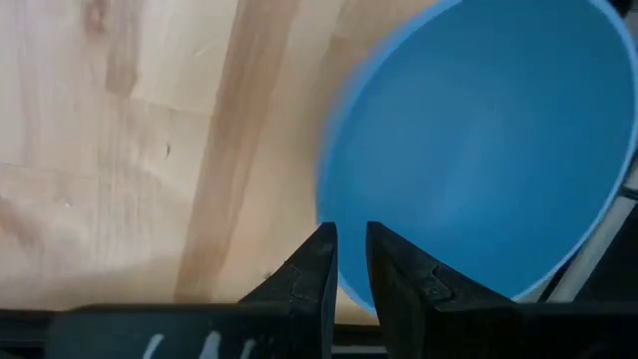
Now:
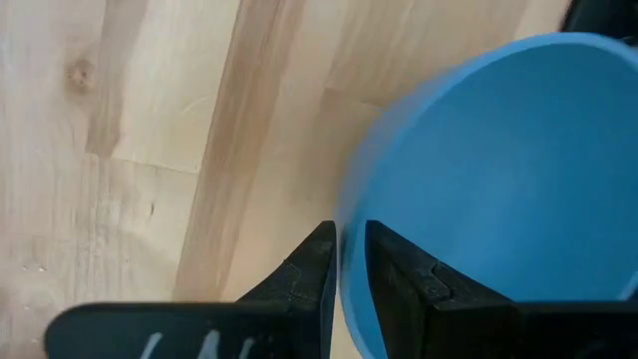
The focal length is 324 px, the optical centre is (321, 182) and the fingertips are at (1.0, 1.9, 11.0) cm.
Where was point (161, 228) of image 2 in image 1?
[177, 169]
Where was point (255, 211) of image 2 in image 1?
[265, 155]
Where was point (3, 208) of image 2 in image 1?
[31, 143]
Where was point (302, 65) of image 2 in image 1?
[311, 10]
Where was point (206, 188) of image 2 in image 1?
[219, 131]
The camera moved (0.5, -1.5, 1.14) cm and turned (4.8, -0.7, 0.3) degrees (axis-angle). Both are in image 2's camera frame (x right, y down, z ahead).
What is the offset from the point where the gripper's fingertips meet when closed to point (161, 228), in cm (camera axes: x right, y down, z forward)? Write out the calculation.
Same point in image 1: (177, 169)
Lens distortion: small
Without the rotation = (177, 169) rotated by (-4.8, 0.7, -0.3) degrees = (182, 197)
Disparity in y = 197 - 228 = -31 px
Pixels from centre = 197 - 182 = 15 px
Depth = (focal length · move down - pixels from centre · move ahead) / disparity = (324 · (-1.5) - 15 · 1.14) / (-31) = (-486 - 17.1) / (-31) = -503.1 / (-31) = 16.2 cm
Right of the camera = (x - centre x) · depth / focal length = (161 - 321) · 16.2 / 324 = -8.0 cm
Down from the camera = (y - centre y) · depth / focal length = (228 - 182) · 16.2 / 324 = 2.3 cm
Offset = (right, down, depth) - fingertips = (-8.0, 2.3, 16.2) - (1.0, 1.9, 11.0) = (-9.0, 0.4, 5.2) cm
Would the fingertips close on that exact spot? no
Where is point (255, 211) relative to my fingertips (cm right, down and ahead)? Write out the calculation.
Same point in image 1: (265, 155)
Lens distortion: small
Without the rotation = (265, 155) rotated by (-4.8, 0.7, -0.3) degrees = (269, 183)
Disparity in y = 183 - 211 = -28 px
Pixels from centre = 183 - 182 = 1 px
Depth = (focal length · move down - pixels from centre · move ahead) / disparity = (324 · (-1.5) - 1 · 1.14) / (-28) = (-486 - 1.14) / (-28) = -487.14 / (-28) = 17.4 cm
Right of the camera = (x - centre x) · depth / focal length = (255 - 321) · 17.4 / 324 = -3.5 cm
Down from the camera = (y - centre y) · depth / focal length = (211 - 182) · 17.4 / 324 = 1.6 cm
Offset = (right, down, depth) - fingertips = (-3.5, 1.6, 17.4) - (1.0, 1.9, 11.0) = (-4.5, -0.3, 6.4) cm
Would the fingertips close on that exact spot? no
